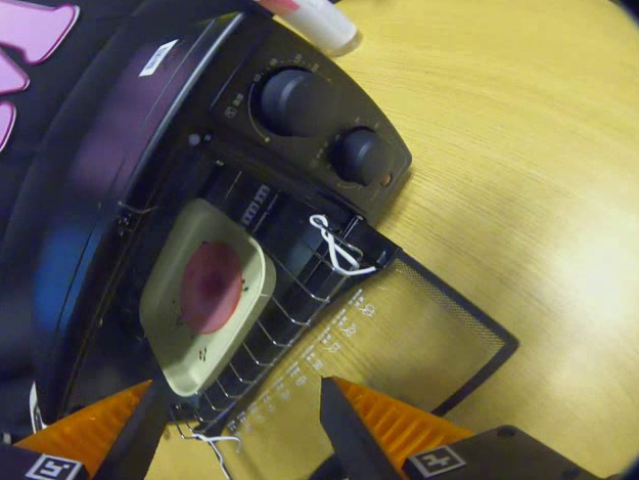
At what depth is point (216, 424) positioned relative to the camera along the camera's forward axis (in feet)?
0.774

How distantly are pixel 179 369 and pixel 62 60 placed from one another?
63.7 centimetres

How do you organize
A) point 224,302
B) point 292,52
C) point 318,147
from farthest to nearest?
1. point 224,302
2. point 318,147
3. point 292,52

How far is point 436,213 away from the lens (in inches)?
9.73

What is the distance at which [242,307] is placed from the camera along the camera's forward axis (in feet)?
0.718

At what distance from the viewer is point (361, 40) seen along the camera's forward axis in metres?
0.340

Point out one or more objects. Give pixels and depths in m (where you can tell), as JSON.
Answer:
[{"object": "black toaster oven", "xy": [208, 177]}, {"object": "pale square plate", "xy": [208, 296], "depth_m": 0.245}, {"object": "wooden table", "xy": [555, 177]}, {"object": "wire rack", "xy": [288, 312]}, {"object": "clear bottle", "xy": [293, 1]}]

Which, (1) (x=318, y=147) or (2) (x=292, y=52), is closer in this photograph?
(2) (x=292, y=52)

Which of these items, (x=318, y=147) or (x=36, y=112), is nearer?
(x=318, y=147)

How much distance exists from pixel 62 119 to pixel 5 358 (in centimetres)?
70.9

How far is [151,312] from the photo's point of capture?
28.7 centimetres

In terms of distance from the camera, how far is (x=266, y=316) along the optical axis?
222 mm

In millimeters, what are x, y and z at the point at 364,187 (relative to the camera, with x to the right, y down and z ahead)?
(30, -38, 211)

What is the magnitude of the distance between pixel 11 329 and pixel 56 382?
2.324 ft

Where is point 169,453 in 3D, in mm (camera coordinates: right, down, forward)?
(-178, 330, 326)

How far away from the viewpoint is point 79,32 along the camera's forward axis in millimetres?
384

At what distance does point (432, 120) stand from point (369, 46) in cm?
15.8

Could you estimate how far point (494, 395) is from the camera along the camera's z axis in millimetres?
181
